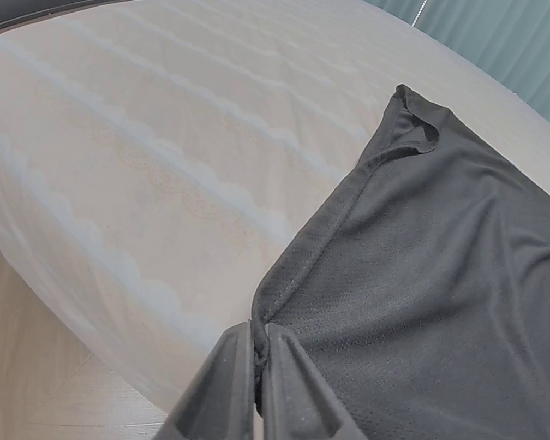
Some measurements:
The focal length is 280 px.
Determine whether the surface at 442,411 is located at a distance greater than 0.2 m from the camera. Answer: No.
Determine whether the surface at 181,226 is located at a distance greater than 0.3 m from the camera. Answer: No.
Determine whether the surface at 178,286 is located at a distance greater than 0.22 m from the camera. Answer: No.
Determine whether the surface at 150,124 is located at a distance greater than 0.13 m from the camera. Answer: Yes.
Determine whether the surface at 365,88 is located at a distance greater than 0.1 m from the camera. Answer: Yes.
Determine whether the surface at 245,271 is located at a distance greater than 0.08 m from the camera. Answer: Yes.
